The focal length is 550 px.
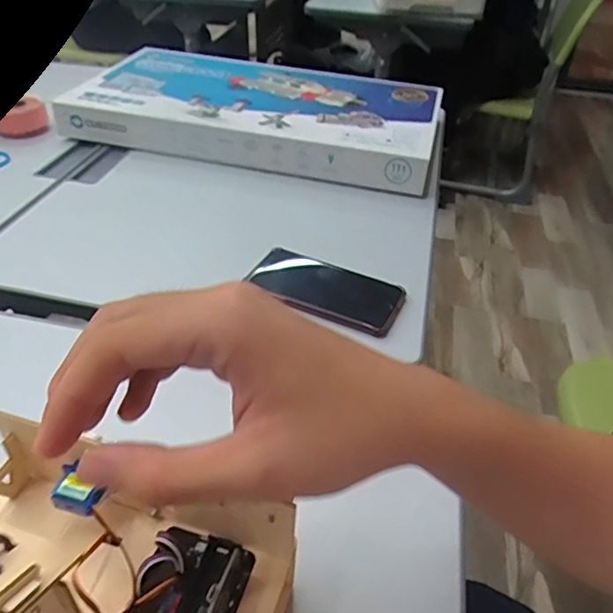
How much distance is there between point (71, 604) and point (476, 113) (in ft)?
6.944

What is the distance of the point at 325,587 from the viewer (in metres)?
0.351

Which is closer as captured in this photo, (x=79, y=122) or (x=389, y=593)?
(x=389, y=593)

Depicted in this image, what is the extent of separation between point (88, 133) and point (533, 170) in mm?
1700

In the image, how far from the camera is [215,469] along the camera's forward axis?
0.652 feet

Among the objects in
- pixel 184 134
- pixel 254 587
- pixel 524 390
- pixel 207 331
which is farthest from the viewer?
pixel 524 390

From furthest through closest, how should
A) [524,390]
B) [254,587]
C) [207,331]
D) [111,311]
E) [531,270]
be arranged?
[531,270], [524,390], [254,587], [111,311], [207,331]

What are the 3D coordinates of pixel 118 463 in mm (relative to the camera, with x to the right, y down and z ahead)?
(-67, 56, 198)

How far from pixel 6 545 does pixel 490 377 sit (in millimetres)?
1244

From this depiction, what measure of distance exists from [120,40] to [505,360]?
4.810 feet

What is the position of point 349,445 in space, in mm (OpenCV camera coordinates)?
(16, 52, 207)

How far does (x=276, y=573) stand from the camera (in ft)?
1.008

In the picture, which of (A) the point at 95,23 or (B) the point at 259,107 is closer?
(B) the point at 259,107

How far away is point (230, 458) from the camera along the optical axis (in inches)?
7.87

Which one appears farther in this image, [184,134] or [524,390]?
[524,390]

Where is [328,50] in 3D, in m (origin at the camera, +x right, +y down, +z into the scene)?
(0.100, -1.134, 2.452)

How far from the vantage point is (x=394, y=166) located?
0.729 metres

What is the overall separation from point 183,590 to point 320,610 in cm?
9.0

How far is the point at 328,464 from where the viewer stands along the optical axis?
205 mm

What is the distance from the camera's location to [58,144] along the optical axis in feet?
2.653

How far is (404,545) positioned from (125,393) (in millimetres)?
218

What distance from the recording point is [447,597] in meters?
0.346

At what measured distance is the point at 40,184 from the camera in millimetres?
728
